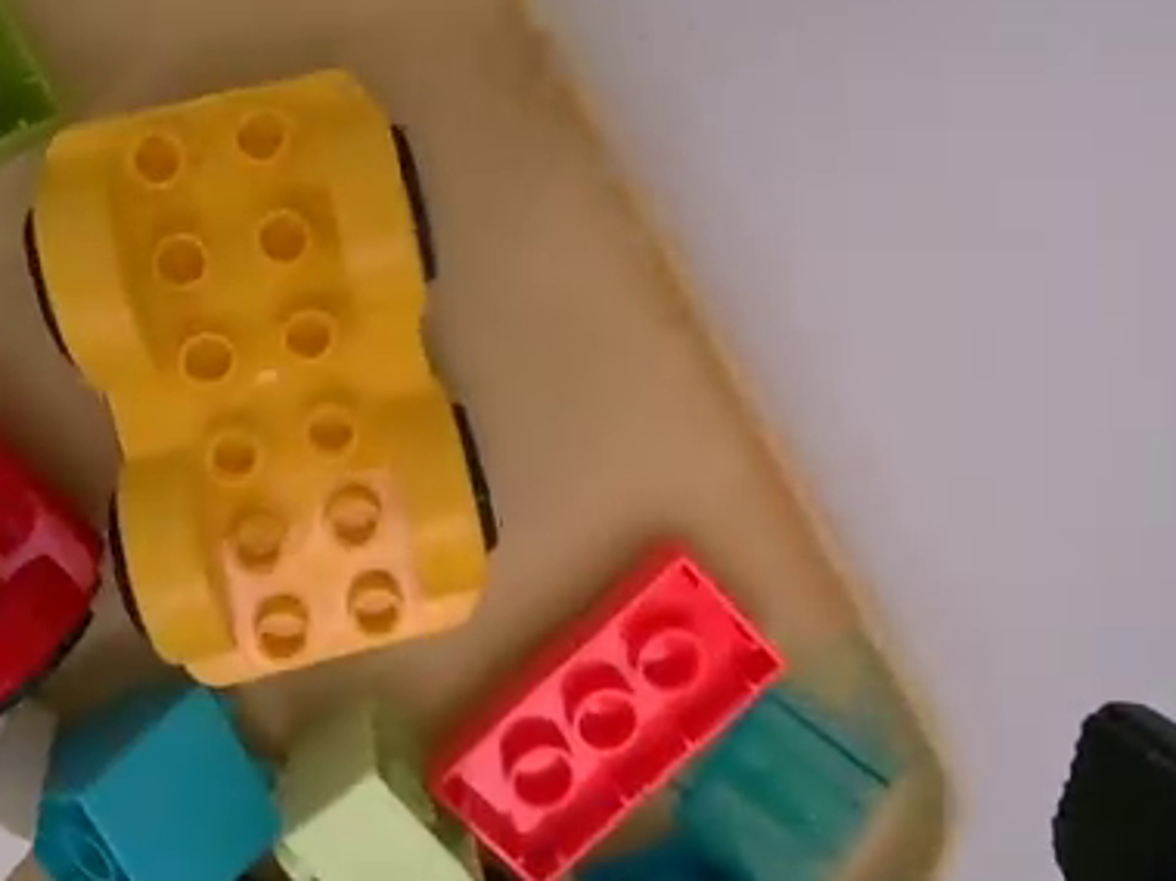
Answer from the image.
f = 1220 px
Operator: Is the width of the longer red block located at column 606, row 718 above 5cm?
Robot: No.
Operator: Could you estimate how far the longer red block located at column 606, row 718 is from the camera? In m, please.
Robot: 0.228m.
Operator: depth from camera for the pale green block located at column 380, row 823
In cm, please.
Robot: 20.5cm.
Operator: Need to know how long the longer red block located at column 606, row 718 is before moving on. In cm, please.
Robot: 6.4cm.
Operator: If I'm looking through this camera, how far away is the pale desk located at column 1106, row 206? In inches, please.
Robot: 9.5in.
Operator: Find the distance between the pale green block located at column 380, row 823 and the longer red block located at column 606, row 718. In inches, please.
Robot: 1.9in.
